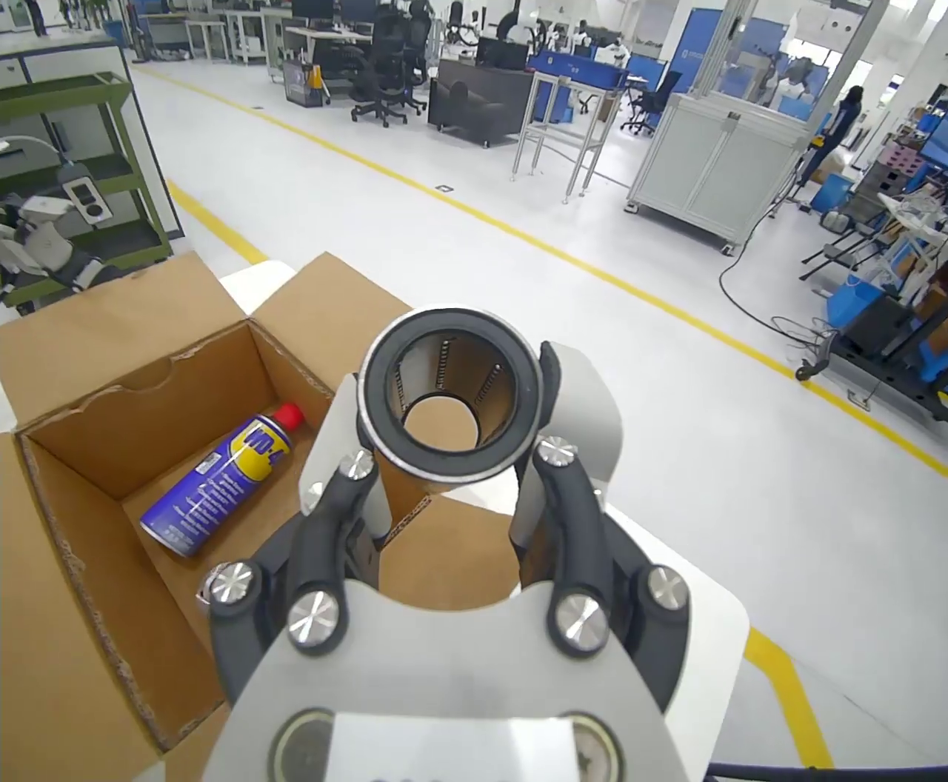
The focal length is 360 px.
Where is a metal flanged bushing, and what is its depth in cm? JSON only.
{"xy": [462, 354], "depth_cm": 11.6}
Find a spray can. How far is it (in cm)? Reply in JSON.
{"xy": [186, 517], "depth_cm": 34.1}
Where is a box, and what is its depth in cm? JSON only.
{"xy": [123, 381], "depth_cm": 33.6}
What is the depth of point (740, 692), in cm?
82.8
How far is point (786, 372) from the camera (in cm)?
177.6
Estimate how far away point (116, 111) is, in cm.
111.6
